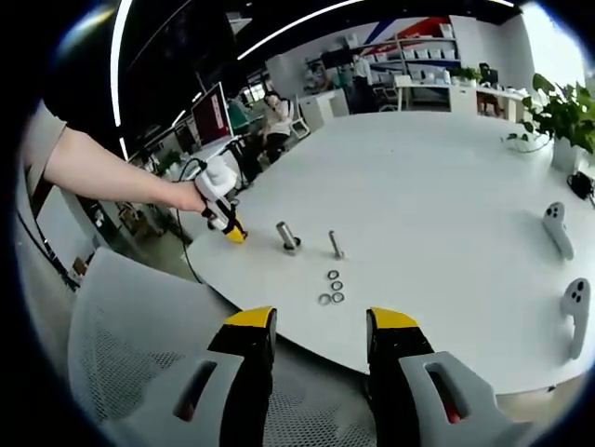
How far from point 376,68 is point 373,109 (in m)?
1.42

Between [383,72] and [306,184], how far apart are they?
4924 mm

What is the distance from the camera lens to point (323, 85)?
3.74m

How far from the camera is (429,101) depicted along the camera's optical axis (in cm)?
329.5

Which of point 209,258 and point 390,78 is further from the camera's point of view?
point 390,78

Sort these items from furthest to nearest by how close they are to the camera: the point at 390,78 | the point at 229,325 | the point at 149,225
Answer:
the point at 390,78
the point at 149,225
the point at 229,325

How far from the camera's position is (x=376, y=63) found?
342.9 cm

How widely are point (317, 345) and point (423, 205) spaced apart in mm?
317

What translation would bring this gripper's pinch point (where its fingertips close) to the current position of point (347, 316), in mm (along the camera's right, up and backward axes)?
(34, -71, -119)

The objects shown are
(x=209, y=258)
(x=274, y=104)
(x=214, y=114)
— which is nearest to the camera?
(x=209, y=258)

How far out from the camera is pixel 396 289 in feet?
0.82

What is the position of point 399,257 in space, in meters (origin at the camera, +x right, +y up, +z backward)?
(0.134, -0.053, -0.287)

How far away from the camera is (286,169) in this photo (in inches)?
27.68

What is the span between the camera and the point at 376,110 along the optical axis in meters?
3.54

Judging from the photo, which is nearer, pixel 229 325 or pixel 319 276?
pixel 229 325

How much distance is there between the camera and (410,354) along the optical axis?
0.199ft

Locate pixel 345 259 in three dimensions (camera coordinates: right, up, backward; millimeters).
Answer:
(52, -59, -321)

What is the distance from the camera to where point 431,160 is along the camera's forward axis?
454 mm

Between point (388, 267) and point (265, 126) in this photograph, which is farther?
point (265, 126)

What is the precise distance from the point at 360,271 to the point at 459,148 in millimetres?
523

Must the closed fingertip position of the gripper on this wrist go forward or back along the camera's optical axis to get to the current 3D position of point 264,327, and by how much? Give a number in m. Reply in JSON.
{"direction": "back", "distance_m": 0.043}

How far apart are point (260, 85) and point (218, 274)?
5.23m

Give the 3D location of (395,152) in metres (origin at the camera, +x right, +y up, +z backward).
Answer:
(0.254, 0.222, -0.549)

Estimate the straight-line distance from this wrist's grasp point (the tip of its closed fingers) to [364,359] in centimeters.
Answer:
13.7

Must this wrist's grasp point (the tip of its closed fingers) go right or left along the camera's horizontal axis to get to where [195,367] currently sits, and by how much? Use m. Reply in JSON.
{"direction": "left", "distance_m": 0.055}

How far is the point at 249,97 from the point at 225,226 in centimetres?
510.9

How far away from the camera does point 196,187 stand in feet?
1.09
